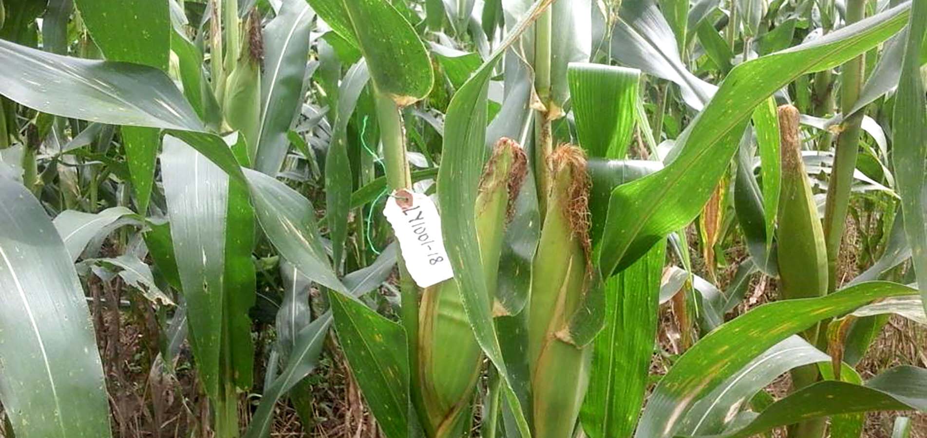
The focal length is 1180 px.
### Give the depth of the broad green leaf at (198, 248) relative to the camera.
Its depth is about 110.6 cm.

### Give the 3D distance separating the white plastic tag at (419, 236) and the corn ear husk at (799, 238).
Estimated: 39.9 cm.

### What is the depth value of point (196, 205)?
About 111.8 cm.

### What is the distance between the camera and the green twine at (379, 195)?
Estimated at 129.9 cm.

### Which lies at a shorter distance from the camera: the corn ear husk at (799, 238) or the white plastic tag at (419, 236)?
The white plastic tag is nearer.

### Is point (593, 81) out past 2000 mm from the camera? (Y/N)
N

